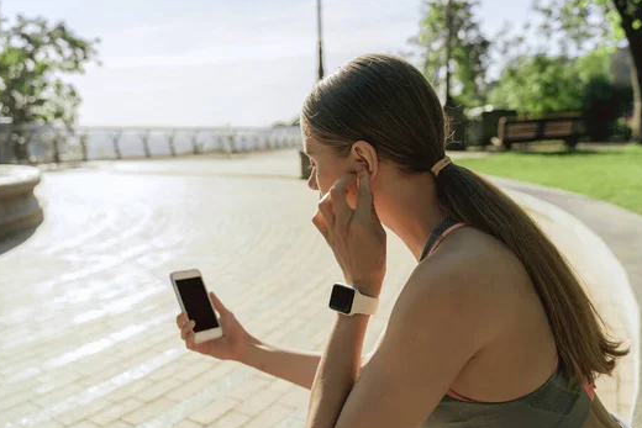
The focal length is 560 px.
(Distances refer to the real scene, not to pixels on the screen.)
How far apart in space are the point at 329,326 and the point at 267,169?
600 inches

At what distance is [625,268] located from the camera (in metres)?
4.55

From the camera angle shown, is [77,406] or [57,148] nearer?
[77,406]

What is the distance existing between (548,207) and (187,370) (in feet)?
18.3

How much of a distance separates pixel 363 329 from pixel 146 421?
2306 millimetres

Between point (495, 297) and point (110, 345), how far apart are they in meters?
3.78

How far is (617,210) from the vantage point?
23.5ft

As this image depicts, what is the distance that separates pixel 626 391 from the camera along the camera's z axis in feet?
10.2

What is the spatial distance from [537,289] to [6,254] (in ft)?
24.7

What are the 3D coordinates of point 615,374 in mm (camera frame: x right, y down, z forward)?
(1722, 939, 3297)

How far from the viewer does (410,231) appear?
5.40 feet

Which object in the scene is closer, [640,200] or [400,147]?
[400,147]

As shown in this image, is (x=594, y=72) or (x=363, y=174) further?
(x=594, y=72)

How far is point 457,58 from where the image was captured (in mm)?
42000

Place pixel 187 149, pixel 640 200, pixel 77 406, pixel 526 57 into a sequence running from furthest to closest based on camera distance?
pixel 526 57 → pixel 187 149 → pixel 640 200 → pixel 77 406

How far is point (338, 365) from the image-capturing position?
1.42 m

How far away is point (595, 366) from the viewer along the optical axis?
155 centimetres

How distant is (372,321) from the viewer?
4.92 meters

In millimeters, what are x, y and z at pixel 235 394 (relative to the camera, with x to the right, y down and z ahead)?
(-550, 1155, 3588)

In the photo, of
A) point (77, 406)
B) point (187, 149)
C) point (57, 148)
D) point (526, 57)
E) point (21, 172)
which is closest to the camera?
point (77, 406)

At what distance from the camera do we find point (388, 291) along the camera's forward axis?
18.5ft

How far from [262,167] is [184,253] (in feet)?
45.7

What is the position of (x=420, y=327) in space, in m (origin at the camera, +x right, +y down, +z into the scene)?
(0.22, 0.26, 1.27)
